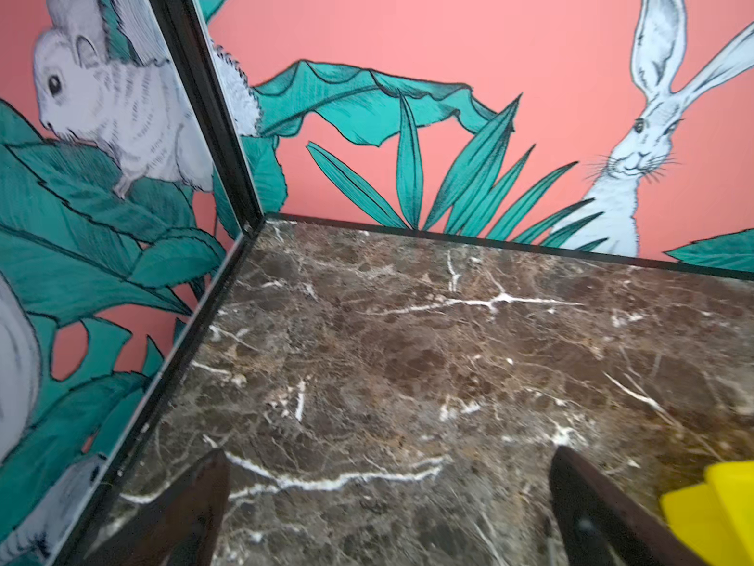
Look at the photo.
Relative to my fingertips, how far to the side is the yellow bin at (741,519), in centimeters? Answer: 24 centimeters to the right, approximately.
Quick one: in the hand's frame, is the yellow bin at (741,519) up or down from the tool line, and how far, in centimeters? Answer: Move 14 centimeters down.
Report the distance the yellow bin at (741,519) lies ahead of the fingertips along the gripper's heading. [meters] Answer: The yellow bin at (741,519) is 0.06 meters ahead.
